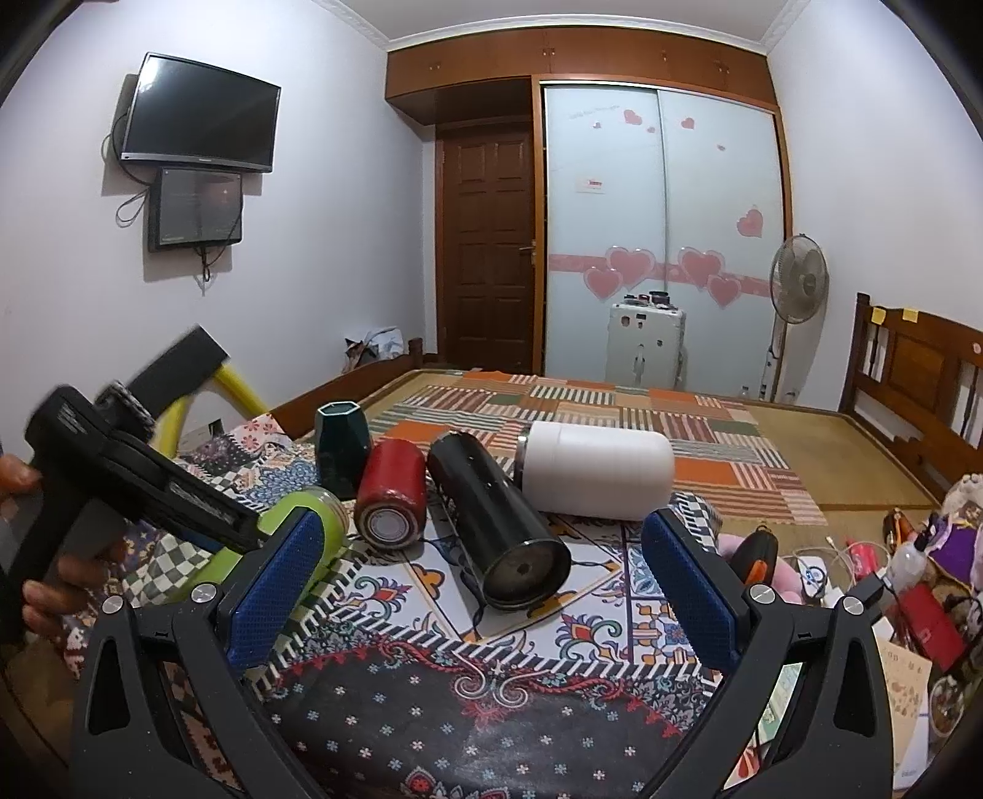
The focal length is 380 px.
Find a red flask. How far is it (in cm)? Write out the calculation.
Position in the image: (394, 494)
Opposite edges: (357, 494), (426, 494)
Apparent span = 426 − 357 = 69 px
Real span ≈ 5.5 cm
Depth = focal length × real span / apparent span = 380 × 5.5 / 69 = 30.3 cm
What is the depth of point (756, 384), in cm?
184.4
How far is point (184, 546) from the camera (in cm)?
24.7
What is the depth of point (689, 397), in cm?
122.3
